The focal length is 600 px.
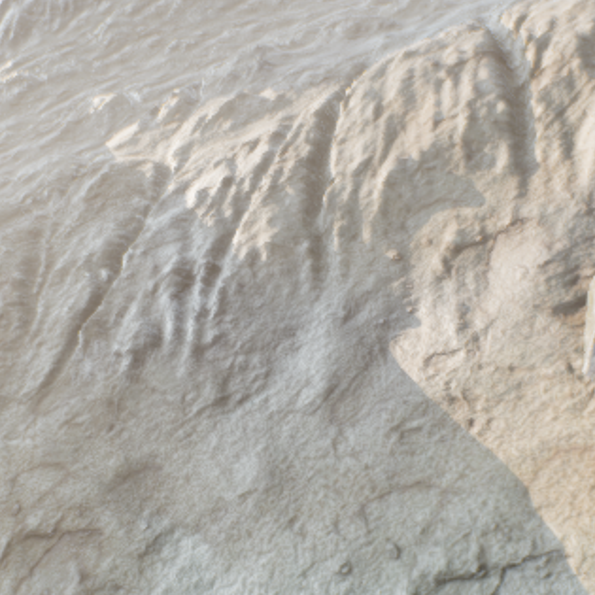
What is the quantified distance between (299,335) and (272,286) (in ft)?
10.6

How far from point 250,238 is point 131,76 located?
47066 millimetres

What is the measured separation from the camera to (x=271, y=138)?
3803 cm

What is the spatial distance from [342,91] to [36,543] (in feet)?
112

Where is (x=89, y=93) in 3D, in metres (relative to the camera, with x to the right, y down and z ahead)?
(-22.80, -21.92, 66.04)

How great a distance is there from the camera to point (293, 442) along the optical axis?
1920 centimetres

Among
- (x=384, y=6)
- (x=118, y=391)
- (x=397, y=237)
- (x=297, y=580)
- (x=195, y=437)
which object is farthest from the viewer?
(x=384, y=6)

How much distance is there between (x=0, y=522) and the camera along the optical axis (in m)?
18.7

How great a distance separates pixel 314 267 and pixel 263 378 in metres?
6.11

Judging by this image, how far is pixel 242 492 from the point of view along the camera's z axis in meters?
18.1

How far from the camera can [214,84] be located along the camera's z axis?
53392 millimetres

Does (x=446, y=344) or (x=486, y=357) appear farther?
(x=446, y=344)

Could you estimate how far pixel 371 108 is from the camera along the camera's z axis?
34.7 meters

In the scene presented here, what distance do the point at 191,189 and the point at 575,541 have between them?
2839 centimetres

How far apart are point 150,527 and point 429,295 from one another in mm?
12745

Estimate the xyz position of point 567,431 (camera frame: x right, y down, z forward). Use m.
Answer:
(6.68, 3.45, 15.93)

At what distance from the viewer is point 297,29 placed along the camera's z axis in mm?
64929

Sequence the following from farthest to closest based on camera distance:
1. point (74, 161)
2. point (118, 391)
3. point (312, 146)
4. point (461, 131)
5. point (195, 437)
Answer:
point (74, 161) → point (312, 146) → point (461, 131) → point (118, 391) → point (195, 437)

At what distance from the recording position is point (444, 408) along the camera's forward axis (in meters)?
18.4

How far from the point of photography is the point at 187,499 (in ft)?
60.7

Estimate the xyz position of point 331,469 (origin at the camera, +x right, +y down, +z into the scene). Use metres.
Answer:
(0.95, 5.13, 17.75)

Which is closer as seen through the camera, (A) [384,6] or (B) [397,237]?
(B) [397,237]

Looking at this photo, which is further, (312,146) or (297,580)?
(312,146)
